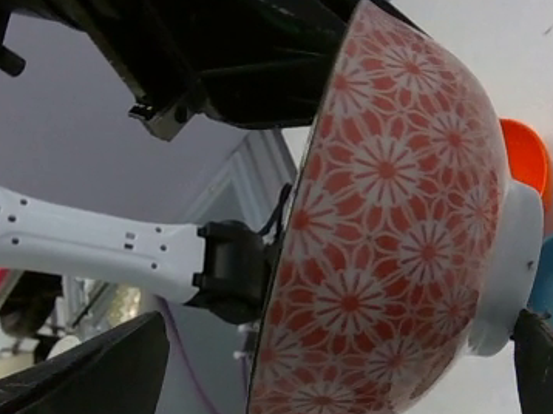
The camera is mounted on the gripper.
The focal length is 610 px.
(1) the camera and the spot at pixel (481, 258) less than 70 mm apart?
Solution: No
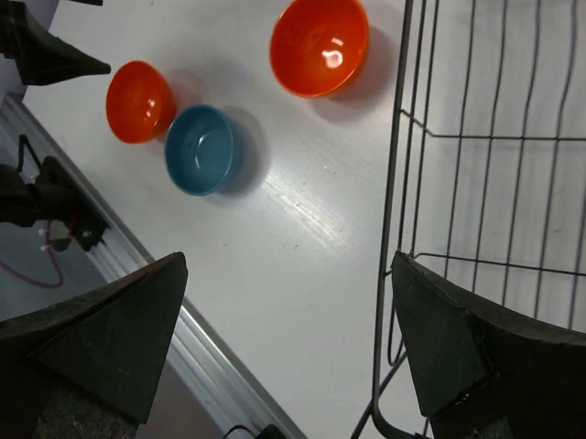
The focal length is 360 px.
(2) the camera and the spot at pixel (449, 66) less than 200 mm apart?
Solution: No
